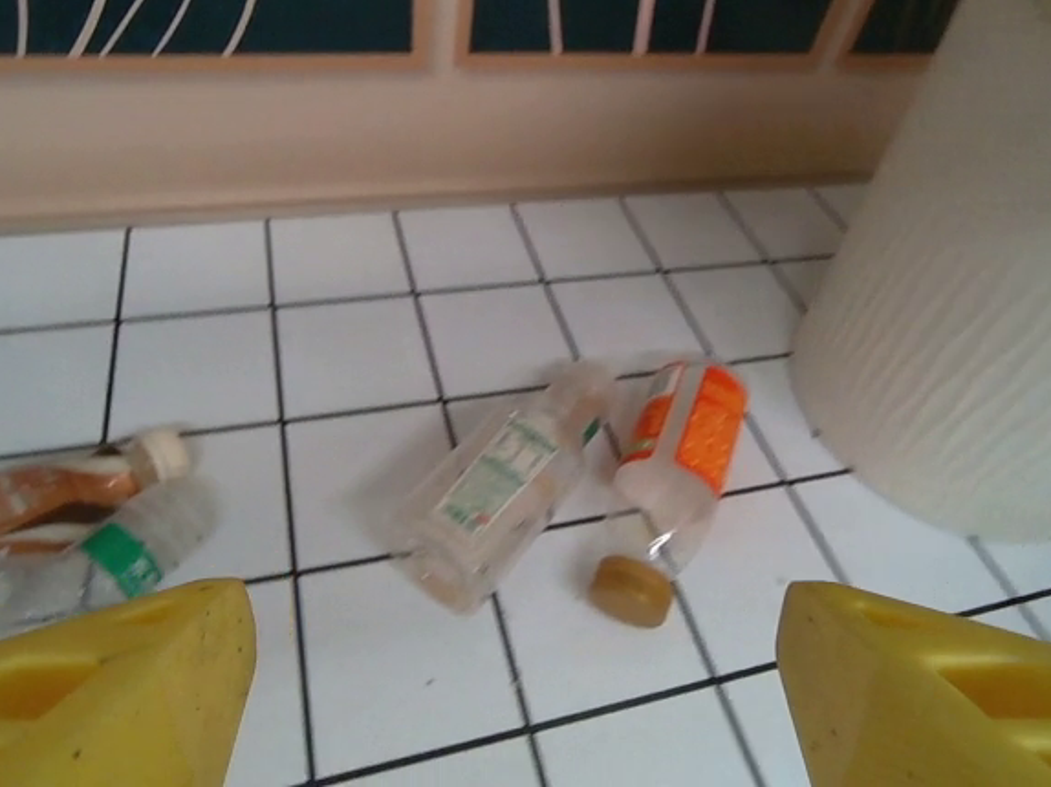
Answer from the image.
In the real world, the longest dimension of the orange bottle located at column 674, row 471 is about 15.3 cm.
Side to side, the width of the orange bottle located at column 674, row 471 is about 5.3 cm.
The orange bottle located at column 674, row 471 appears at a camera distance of 38.3 cm.
